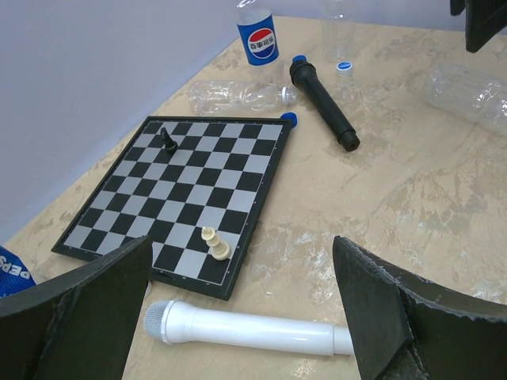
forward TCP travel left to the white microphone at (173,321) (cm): 4
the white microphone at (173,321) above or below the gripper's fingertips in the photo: below
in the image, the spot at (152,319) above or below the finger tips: below
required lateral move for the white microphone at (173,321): left
